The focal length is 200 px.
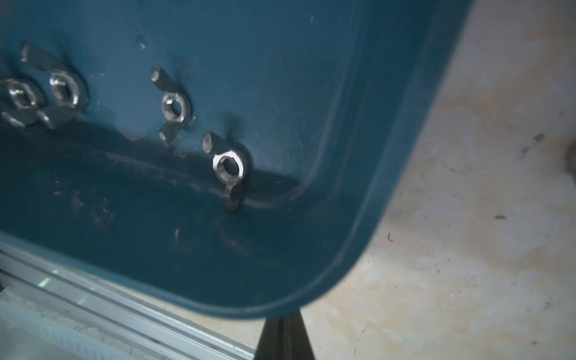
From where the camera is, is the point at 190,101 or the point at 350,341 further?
the point at 350,341

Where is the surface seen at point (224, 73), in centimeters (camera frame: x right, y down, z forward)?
(-3.0, -5.2, 9.9)

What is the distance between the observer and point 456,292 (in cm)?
11.7

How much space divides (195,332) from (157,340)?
0.191ft

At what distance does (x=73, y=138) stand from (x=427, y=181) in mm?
214

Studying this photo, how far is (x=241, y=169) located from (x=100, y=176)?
86mm

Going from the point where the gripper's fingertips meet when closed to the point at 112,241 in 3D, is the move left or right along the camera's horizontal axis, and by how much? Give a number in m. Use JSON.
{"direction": "left", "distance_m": 0.079}

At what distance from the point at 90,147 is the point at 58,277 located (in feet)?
0.548

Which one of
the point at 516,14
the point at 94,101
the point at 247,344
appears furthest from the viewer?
the point at 247,344

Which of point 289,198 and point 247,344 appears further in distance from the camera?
point 247,344

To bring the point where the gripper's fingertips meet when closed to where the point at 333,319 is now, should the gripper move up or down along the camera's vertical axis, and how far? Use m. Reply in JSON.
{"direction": "down", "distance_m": 0.038}

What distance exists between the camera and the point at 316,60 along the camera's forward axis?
0.292 ft

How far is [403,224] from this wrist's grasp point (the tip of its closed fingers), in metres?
0.070

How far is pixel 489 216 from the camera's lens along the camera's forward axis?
0.099 metres

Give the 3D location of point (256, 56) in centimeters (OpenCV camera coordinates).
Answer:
(-1.3, -5.6, 9.4)

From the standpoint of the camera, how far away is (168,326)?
195 millimetres

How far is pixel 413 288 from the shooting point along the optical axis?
12.2 cm

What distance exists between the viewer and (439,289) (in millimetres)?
119

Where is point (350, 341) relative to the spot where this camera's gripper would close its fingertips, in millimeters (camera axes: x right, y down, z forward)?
(44, 55, 54)

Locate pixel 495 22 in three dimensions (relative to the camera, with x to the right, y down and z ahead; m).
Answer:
(0.079, -0.058, 0.076)

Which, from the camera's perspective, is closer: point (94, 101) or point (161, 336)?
point (94, 101)

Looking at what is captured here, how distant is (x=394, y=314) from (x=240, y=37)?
0.174m

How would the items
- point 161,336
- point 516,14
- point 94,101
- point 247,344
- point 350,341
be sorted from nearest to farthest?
point 516,14, point 94,101, point 350,341, point 247,344, point 161,336

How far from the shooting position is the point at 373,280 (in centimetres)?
12.7

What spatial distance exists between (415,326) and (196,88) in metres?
0.188

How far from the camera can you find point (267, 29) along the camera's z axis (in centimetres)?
8.9

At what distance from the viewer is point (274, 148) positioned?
4.19 inches
